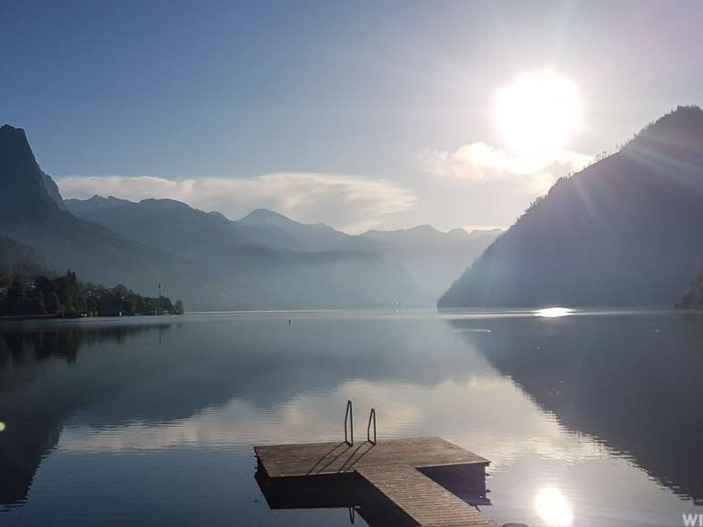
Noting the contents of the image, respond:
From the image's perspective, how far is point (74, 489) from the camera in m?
23.6

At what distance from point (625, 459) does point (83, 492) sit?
20876 millimetres

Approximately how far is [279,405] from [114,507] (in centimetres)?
2196

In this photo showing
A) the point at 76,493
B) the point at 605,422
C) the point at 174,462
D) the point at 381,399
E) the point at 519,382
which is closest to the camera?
the point at 76,493

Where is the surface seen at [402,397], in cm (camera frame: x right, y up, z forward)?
(329, -892, 4700)

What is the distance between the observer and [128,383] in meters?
52.8

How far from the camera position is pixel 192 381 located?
55456 mm

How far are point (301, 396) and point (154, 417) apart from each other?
38.9 ft

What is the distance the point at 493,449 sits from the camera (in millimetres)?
31331

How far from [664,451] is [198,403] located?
2613 cm

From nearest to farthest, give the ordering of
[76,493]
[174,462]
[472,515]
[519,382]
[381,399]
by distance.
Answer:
[472,515] → [76,493] → [174,462] → [381,399] → [519,382]

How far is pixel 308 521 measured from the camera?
834 inches

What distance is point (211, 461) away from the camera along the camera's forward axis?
2805 cm

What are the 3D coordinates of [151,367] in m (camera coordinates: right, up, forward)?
(-19.56, -10.15, 66.86)

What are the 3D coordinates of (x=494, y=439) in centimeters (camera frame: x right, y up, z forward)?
(661, -827, 3344)

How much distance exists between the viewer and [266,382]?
5490 cm

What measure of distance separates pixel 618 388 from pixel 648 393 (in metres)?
3.19

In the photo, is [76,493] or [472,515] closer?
[472,515]

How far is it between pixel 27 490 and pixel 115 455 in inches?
216

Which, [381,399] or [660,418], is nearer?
[660,418]

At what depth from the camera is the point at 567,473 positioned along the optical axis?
87.9ft

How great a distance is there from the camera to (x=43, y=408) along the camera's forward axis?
4029 centimetres

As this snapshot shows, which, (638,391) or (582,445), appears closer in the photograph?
(582,445)
